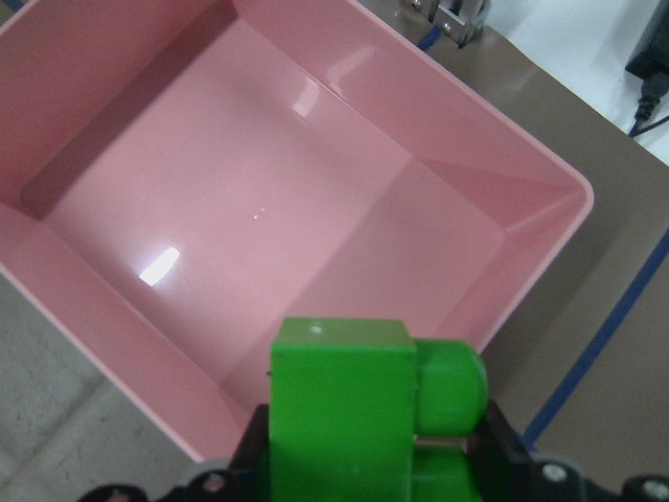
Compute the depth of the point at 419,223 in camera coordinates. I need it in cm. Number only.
36.6
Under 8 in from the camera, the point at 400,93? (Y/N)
N
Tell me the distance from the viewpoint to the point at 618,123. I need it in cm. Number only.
48.7
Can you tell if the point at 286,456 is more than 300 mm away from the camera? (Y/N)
N
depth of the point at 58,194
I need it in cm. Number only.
36.8
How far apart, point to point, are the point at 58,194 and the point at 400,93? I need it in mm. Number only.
265
